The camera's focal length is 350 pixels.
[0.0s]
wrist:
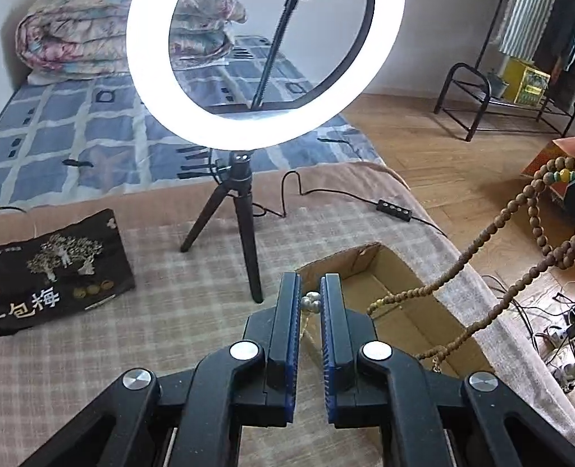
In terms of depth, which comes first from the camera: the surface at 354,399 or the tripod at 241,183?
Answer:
surface at 354,399
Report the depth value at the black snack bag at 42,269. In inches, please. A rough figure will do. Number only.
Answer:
13
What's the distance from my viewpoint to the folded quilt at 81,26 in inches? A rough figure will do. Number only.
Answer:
29
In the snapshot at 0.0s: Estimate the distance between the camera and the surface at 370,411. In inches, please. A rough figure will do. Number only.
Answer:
3
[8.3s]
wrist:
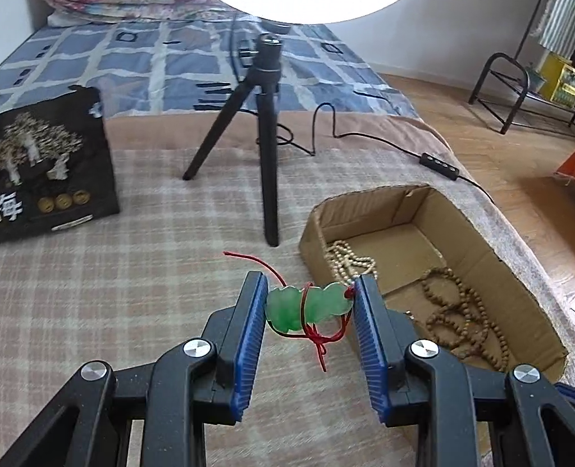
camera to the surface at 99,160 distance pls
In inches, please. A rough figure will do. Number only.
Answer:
11
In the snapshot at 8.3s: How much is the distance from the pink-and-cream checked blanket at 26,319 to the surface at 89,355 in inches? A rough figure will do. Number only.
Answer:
3
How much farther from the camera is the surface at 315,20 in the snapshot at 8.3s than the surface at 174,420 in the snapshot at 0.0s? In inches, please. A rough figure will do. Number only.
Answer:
7
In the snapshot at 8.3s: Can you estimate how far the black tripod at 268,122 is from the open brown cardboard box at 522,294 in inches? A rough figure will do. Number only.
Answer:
12
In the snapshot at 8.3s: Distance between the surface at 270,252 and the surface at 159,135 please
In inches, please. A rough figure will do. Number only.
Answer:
9
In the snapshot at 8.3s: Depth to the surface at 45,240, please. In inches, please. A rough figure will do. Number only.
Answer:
12
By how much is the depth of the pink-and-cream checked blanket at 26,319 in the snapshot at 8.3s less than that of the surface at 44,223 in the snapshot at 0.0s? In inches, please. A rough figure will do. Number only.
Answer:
9
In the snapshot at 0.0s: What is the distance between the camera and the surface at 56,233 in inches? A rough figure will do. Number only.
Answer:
12
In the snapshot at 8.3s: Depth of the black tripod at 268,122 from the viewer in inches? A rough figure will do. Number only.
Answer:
12
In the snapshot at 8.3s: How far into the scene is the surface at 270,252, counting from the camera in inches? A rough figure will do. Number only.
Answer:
14
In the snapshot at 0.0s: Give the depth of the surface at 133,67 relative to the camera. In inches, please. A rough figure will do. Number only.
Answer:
8
